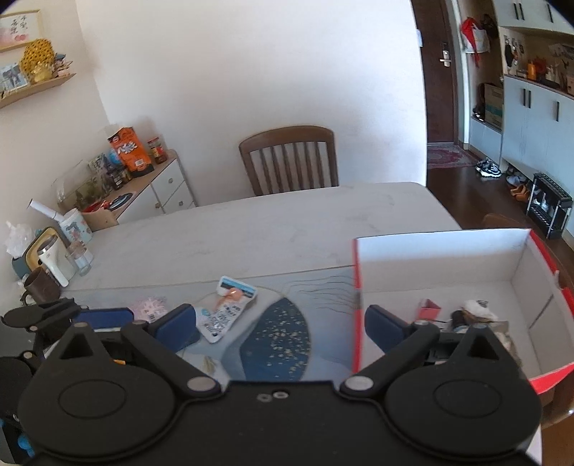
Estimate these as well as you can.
How far would I have to move to get from the white snack packet at (229, 308) to the pink clip at (429, 309) in a straight line (centimeters)? Tell me briefly.
roughly 30.2 cm
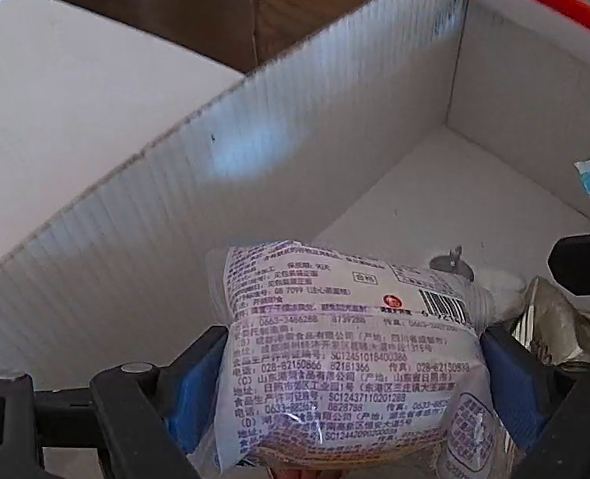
How far would I have to move to get from the white corrugated box at (223, 148) to the spot at pixel (142, 377) in a straight line (centimeters)? Tell me briefly.
roughly 10.2 cm
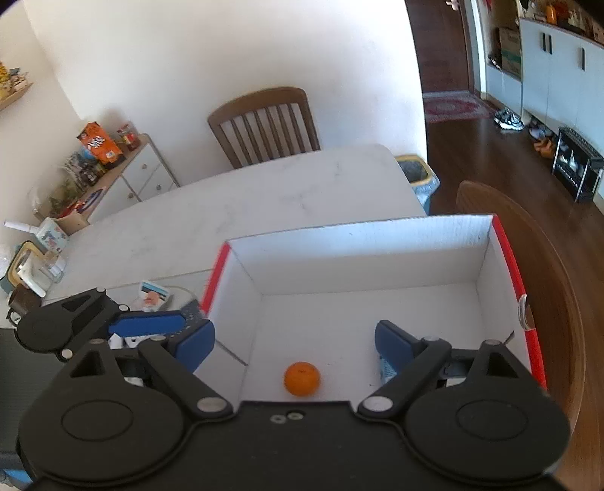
How far would I have to move to get from the small orange mandarin at (302, 379) to the cluttered side cabinet at (113, 166) in a straight line (centimeters)? Tell me briefly.
roughly 133.3 cm
